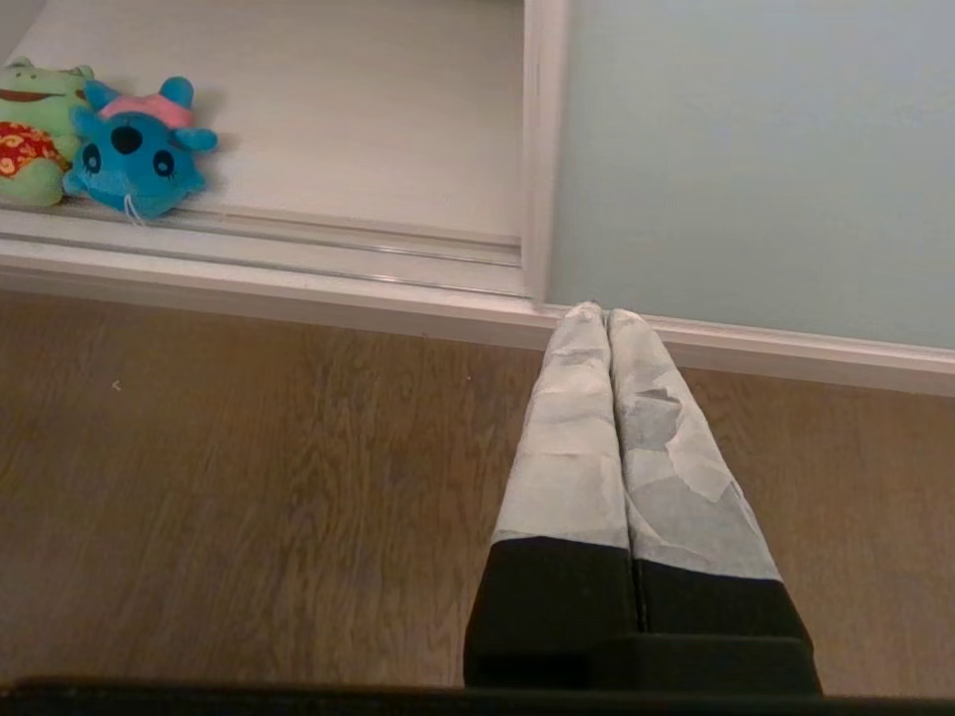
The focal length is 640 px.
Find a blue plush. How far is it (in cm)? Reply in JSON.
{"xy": [135, 170], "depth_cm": 69.5}
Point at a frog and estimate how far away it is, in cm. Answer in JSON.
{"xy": [16, 165], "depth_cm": 70.6}
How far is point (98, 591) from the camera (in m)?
0.65
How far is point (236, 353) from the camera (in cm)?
77.6
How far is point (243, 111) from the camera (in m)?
0.84
